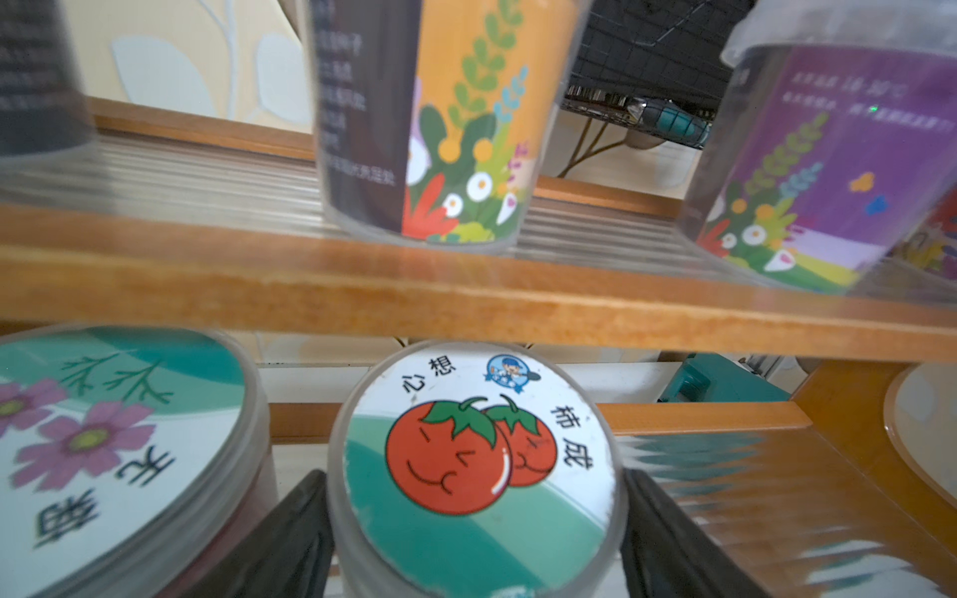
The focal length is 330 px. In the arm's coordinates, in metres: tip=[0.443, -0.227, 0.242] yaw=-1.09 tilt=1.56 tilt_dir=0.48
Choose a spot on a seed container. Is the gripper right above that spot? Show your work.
Seed container: at (477, 455)
Going straight down, the gripper lands at: (478, 487)
Error right in the picture: about -0.004 m
Error up in the picture: about -0.003 m
Picture right, in the arm's axes = (cos(yaw), sin(yaw)) = (cos(-1.09), sin(-1.09)) = (0.462, -0.887)
Picture up, in the arm's axes = (-sin(yaw), cos(yaw)) = (0.887, 0.462)
Move = error right * picture right + error up * picture up = -0.004 * (0.462, -0.887) + (-0.003) * (0.887, 0.462) = (-0.005, 0.002) m
Goal = tip + move = (0.443, -0.227) + (-0.005, 0.002) = (0.438, -0.225) m
Length of the move = sqrt((-0.005)^2 + 0.002^2) = 0.005 m
Lined up (within 0.02 m)? 0.005 < 0.02, so yes
